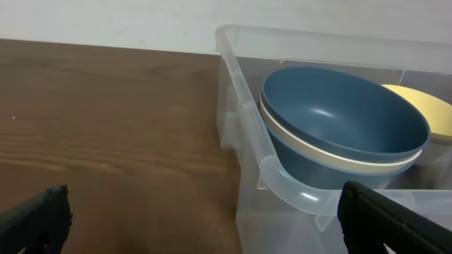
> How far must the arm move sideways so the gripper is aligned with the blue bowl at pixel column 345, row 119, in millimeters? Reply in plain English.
To line the gripper up with the blue bowl at pixel column 345, row 119, it needs to move 183 mm to the right.
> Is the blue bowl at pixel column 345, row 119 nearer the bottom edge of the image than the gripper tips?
No.
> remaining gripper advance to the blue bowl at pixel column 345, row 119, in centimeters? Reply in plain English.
The axial distance from the jaws to the blue bowl at pixel column 345, row 119 is 23.2 cm.
